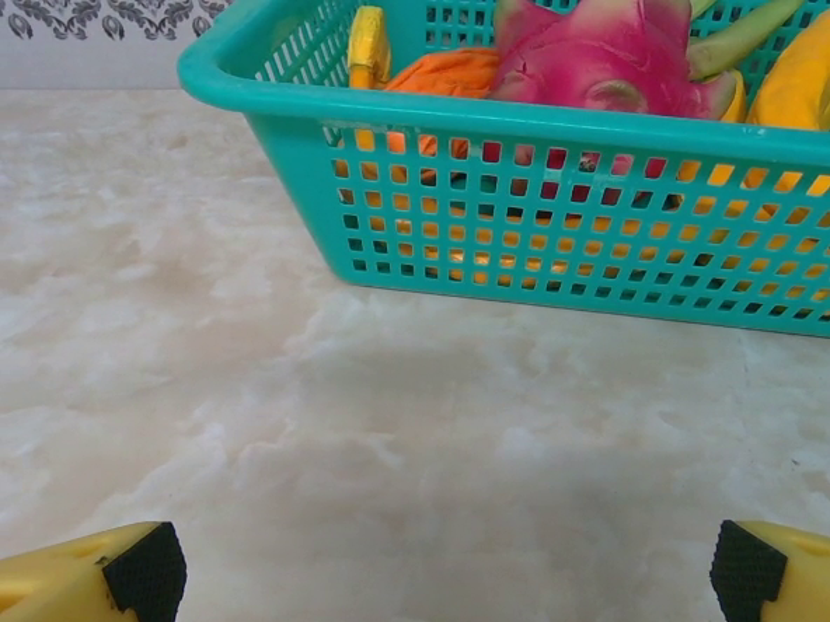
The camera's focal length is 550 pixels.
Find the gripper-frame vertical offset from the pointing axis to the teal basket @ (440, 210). Up by 2.7 centimeters.
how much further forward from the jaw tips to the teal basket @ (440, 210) 13.8 centimeters.
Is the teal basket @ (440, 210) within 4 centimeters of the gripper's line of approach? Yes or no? Yes.
